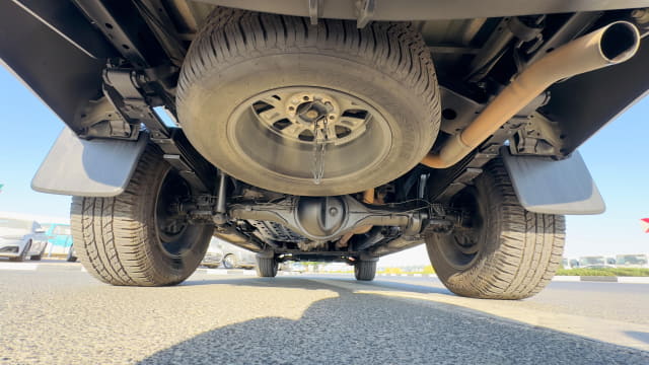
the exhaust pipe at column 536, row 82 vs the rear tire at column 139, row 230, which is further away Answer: The rear tire
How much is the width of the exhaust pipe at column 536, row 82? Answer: Approx. 6.1 cm
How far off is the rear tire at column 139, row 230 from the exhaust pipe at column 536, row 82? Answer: Approx. 149.9 cm
